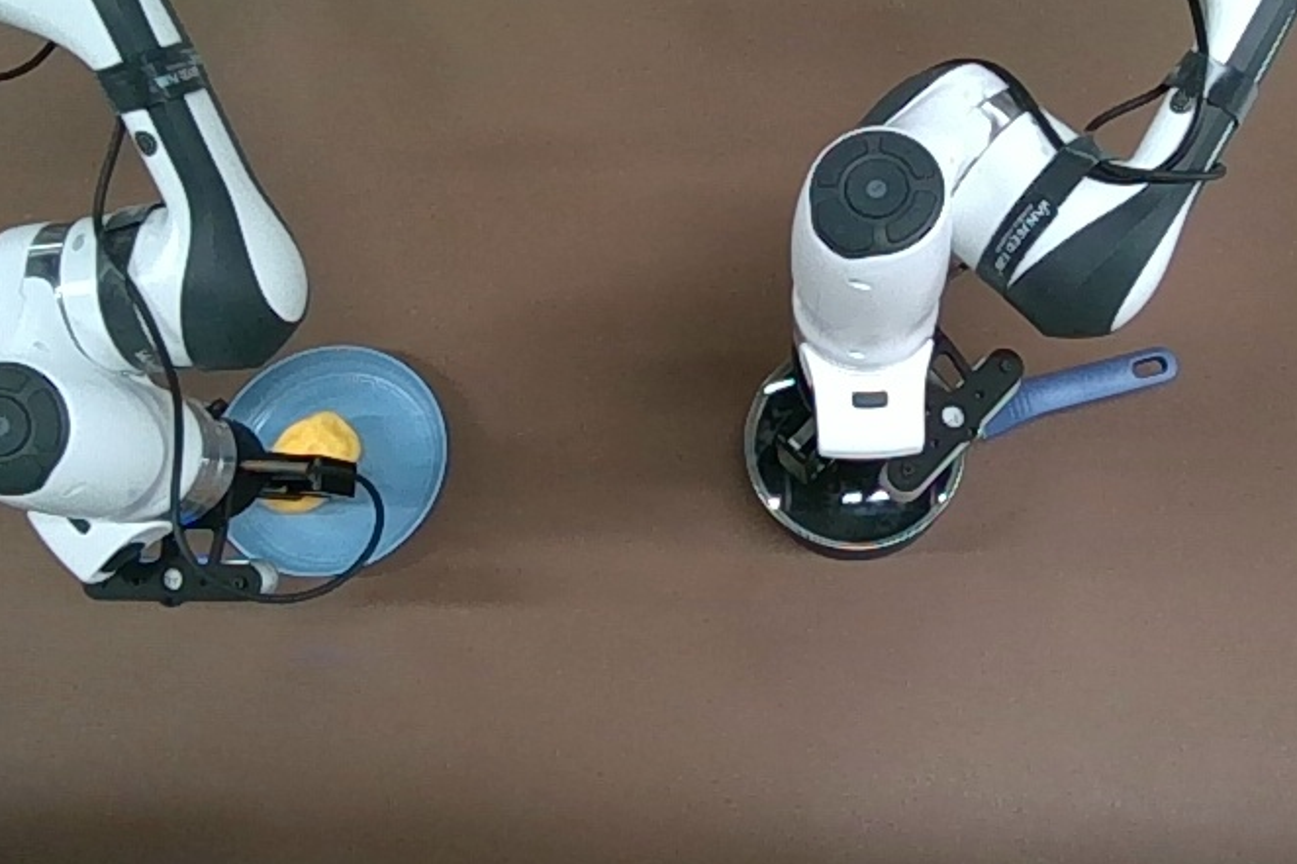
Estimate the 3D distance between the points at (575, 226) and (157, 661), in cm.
49.9
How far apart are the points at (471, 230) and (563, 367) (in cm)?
16.1
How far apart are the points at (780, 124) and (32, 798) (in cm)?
83.3
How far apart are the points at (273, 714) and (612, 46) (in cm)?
66.3
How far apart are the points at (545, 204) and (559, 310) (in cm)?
10.7
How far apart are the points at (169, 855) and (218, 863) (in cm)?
3.9
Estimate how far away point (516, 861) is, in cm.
98.1
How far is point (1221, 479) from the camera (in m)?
1.08
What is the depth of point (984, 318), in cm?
112.7
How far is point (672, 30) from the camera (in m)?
1.22
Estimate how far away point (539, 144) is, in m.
1.19
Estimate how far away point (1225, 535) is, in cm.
106.4
